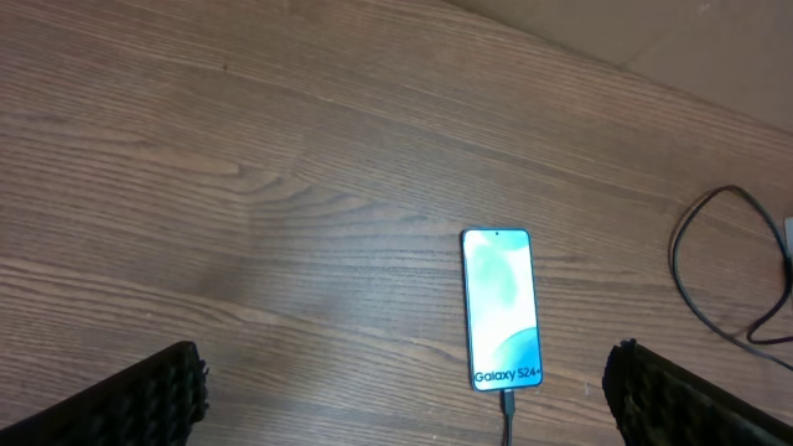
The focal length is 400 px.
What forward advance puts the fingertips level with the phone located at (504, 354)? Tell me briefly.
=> I'd say 227 mm.
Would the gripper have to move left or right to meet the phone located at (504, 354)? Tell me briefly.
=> The phone located at (504, 354)? right.
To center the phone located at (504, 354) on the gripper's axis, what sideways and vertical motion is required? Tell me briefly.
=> It's 106 mm right and 217 mm down.
